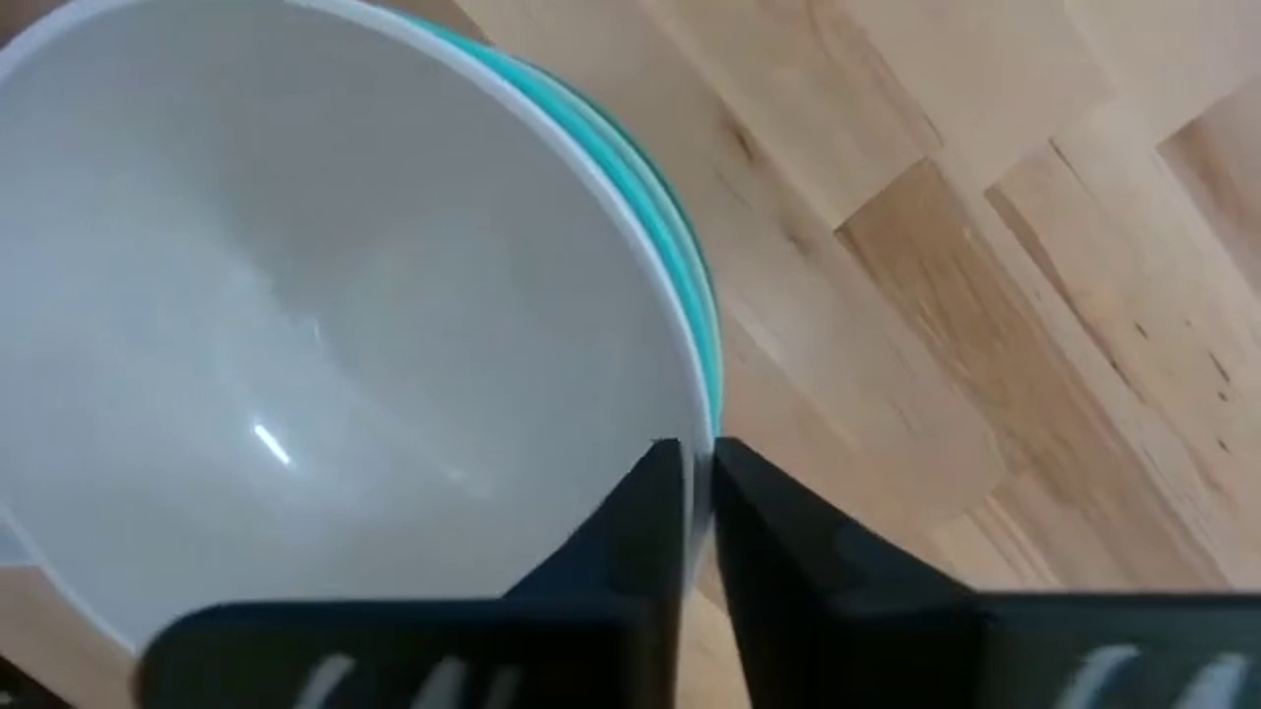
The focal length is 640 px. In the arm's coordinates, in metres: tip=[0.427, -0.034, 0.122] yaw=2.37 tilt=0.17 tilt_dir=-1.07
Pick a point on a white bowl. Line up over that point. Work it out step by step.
White bowl: pixel (347, 347)
Spot straight below the gripper: (730, 297)
Error right in the picture ~ -0.092 m
Error up in the picture ~ 0.004 m
Picture right, in the arm's axes = (cos(yaw), sin(yaw)) = (cos(2.37), sin(2.37)) = (-0.717, 0.697)
Picture up, in the arm's axes = (-sin(yaw), cos(yaw)) = (-0.697, -0.717)
Move = error right * picture right + error up * picture up = -0.092 * (-0.717, 0.697) + 0.004 * (-0.697, -0.717) = (0.063, -0.067) m
Goal = tip + move = (0.427, -0.034) + (0.063, -0.067) = (0.490, -0.101) m
Length of the move = sqrt(0.063**2 + (-0.067)**2) = 0.092 m
Lined up already (within 0.02 m)? 0.092 >= 0.02, so no
